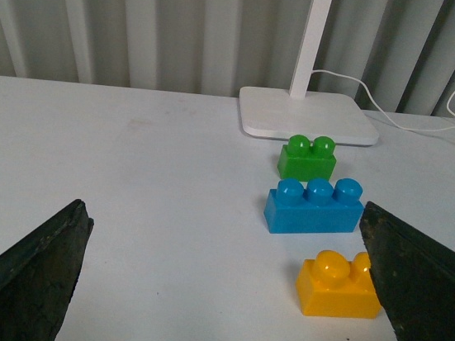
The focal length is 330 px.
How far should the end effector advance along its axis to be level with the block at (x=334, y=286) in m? 0.088 m
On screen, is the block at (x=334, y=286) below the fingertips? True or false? true
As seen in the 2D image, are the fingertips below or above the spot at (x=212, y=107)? below
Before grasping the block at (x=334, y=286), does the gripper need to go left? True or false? false
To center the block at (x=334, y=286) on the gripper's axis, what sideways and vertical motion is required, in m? right 0.102 m; down 0.152 m
